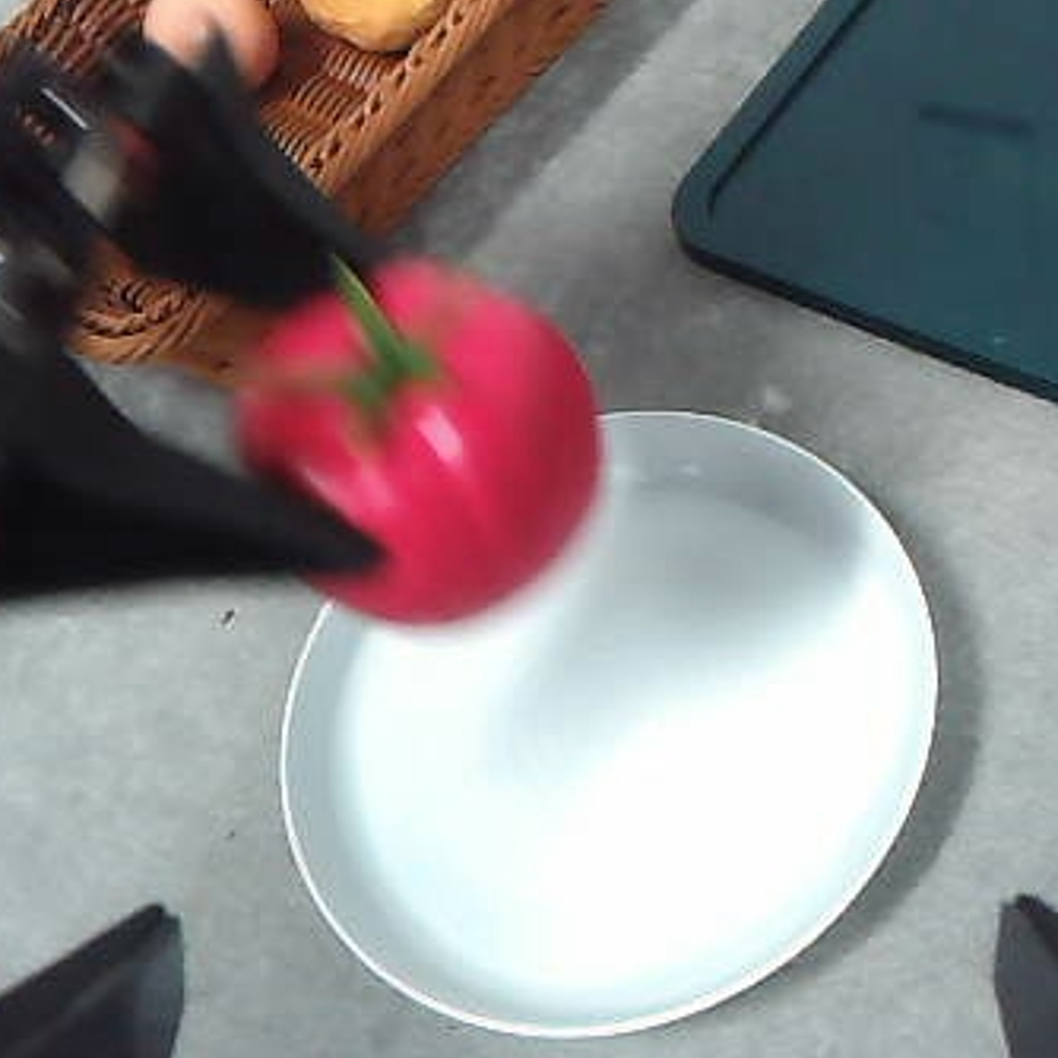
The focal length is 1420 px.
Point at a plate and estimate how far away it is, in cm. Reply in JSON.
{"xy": [628, 768], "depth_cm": 38.9}
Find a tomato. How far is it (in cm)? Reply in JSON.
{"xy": [438, 451], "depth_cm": 26.0}
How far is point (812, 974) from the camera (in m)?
0.352
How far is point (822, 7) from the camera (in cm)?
50.2
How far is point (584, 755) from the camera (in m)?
0.395
